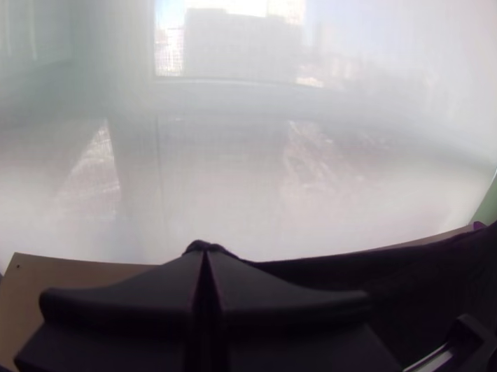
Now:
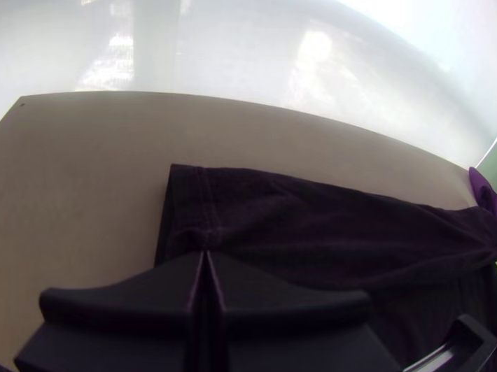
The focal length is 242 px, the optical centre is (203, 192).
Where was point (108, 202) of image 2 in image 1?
out of view
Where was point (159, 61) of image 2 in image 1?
[142, 208]
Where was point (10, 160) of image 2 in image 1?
[20, 337]
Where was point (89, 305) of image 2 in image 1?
on the gripper
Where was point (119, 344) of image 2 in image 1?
on the gripper
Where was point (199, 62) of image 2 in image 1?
[182, 206]
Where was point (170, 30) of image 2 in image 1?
[147, 179]
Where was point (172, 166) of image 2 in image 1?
hidden
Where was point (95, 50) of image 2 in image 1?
[78, 198]
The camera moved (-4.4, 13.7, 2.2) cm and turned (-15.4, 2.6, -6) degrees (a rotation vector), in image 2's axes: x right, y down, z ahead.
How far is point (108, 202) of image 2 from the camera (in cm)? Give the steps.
Same point in image 1: out of view, so can't triangulate
Estimated depth ~ 19.1 cm
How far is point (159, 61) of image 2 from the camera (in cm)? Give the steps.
Same point in image 1: (142, 208)
Lens distortion: too large to triangulate
Estimated depth ~ 37.3 cm
